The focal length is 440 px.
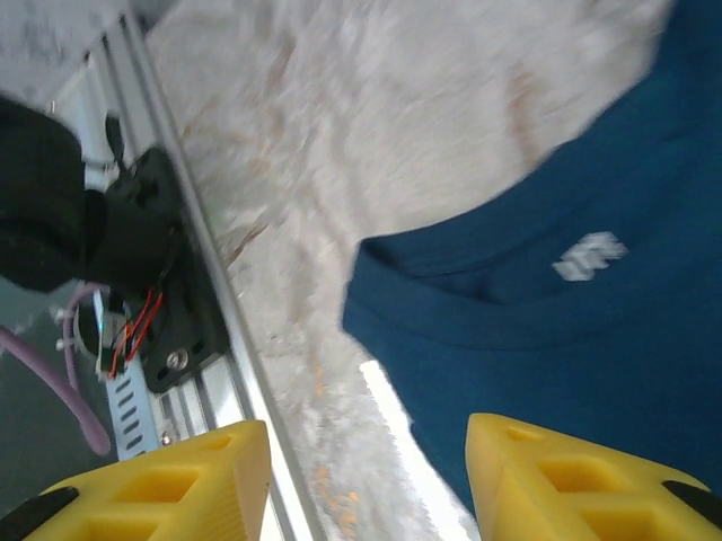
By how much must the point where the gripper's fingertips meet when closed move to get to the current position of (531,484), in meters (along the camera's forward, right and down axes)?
(-0.030, 0.024, -0.004)

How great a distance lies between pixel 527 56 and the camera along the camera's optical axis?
23.8 cm

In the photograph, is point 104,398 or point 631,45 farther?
point 104,398

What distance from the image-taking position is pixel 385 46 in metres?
0.29

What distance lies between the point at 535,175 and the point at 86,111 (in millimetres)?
452

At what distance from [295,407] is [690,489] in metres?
0.21

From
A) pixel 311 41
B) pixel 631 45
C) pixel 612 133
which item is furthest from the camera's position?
pixel 311 41

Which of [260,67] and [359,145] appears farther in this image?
[260,67]

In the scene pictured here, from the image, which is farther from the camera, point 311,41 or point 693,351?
point 311,41

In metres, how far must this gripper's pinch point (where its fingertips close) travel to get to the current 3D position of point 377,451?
0.14

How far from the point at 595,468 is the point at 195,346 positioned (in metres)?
0.26

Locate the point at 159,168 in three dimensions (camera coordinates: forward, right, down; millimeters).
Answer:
(348, -161, -82)

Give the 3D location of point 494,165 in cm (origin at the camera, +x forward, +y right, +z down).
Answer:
(23.2, 7.0, -5.6)

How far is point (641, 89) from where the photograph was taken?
0.19 m

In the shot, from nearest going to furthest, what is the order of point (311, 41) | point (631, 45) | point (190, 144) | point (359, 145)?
point (631, 45) → point (359, 145) → point (311, 41) → point (190, 144)

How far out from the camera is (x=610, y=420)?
0.556 ft

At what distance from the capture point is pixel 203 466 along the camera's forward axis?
71 mm

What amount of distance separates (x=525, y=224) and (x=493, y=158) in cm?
5.2

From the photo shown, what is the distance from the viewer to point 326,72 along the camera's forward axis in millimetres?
305

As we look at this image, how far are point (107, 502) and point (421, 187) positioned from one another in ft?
0.70

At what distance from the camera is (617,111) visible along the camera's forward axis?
19.4cm

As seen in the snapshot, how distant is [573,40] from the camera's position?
0.750 feet

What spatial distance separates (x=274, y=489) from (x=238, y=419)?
48mm

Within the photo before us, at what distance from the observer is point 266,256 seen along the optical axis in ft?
0.95

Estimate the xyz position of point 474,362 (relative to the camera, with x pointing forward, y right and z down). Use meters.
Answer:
(0.193, 0.049, 0.040)

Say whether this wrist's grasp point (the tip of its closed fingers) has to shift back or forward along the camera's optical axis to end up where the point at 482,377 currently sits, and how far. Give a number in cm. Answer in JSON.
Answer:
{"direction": "forward", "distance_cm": 9.8}

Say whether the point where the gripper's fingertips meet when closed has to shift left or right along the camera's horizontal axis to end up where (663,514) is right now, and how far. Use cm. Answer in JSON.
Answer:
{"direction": "right", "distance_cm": 3.8}
